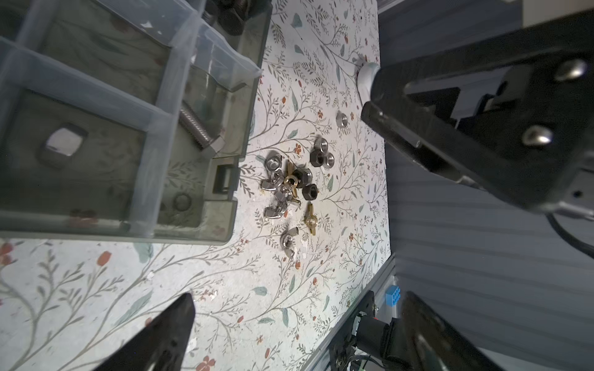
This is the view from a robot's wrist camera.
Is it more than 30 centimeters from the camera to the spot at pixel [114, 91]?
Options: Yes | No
No
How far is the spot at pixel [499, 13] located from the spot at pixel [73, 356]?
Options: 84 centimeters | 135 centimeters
84 centimeters
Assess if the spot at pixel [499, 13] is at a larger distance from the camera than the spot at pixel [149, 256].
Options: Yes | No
Yes
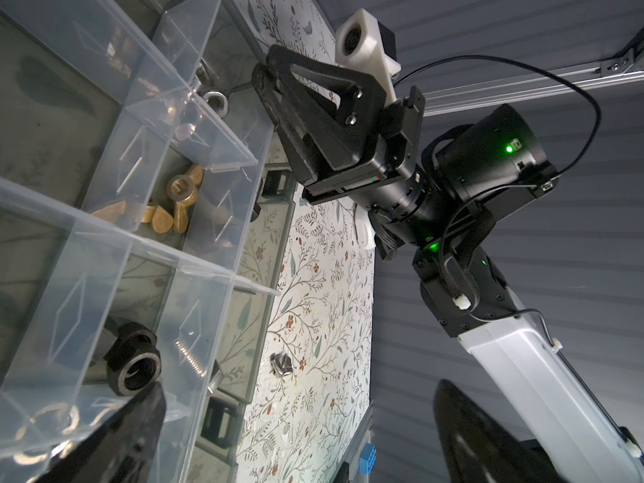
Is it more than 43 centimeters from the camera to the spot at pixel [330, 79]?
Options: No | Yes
No
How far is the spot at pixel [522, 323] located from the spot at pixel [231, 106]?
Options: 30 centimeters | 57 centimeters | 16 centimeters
30 centimeters
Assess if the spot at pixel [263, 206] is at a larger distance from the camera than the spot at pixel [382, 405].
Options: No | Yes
No
